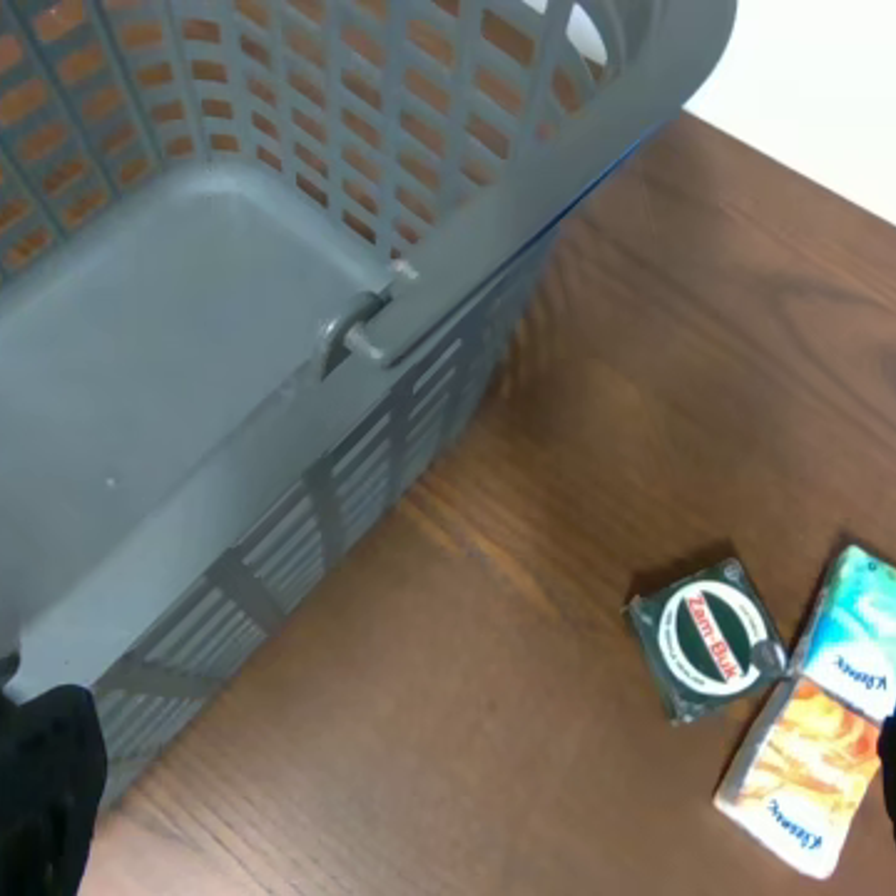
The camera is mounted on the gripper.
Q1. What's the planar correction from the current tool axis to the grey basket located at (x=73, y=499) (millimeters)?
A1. Aligning the claw with the grey basket located at (x=73, y=499) in the gripper frame takes 214 mm left and 133 mm down.

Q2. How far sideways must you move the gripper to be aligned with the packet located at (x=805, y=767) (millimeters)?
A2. Maybe 148 mm right.

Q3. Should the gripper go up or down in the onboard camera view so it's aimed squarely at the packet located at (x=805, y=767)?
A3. Shift down, then it points at the packet located at (x=805, y=767).

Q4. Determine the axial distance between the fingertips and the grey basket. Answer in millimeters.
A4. Roughly 290 mm ahead of the tips.

